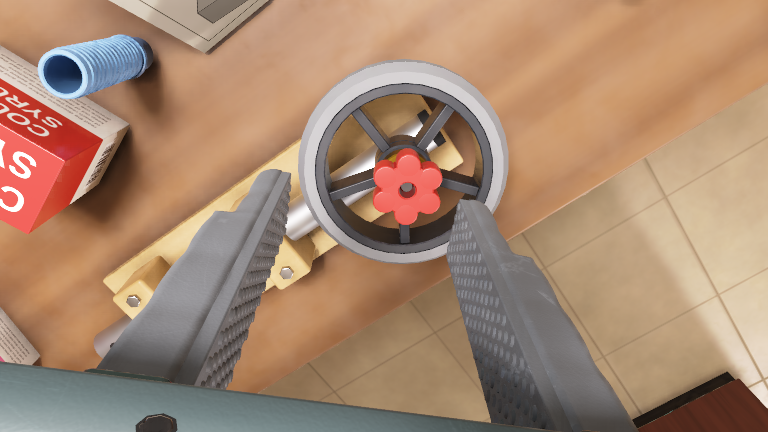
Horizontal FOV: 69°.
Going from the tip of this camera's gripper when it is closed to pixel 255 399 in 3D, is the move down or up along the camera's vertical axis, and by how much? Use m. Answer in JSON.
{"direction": "down", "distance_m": 0.025}

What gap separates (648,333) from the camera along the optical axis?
1500 mm

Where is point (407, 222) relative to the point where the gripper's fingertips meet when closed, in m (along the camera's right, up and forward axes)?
(0.017, -0.004, 0.097)

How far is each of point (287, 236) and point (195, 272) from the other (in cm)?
26.2

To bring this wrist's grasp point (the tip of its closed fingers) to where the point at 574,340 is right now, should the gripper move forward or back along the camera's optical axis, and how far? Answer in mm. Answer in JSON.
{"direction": "back", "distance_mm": 84}

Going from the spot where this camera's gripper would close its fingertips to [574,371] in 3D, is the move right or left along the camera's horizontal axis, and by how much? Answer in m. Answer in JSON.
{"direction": "right", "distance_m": 0.043}

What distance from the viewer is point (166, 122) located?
400mm

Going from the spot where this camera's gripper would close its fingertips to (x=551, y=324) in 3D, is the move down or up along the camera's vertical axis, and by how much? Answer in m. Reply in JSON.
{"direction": "down", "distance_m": 0.025}

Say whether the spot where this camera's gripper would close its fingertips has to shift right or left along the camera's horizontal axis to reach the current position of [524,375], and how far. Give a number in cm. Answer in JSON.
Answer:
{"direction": "right", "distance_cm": 3.3}

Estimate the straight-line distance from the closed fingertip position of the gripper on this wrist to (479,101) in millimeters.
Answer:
137

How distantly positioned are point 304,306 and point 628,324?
1268 mm

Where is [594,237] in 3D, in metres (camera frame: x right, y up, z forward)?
(0.520, -0.053, 1.391)

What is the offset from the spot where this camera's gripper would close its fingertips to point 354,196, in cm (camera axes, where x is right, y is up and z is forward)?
(-1.5, 1.3, 16.9)

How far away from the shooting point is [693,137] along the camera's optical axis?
4.264 feet

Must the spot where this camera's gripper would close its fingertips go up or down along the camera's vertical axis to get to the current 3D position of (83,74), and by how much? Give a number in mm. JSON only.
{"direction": "up", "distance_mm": 73}

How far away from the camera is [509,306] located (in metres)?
0.135

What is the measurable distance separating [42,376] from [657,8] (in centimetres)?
41.3

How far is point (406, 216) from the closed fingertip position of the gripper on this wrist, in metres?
0.097

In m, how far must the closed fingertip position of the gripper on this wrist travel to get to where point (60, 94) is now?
0.195

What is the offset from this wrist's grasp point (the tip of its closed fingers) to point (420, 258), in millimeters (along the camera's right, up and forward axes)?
(27, -26, 140)
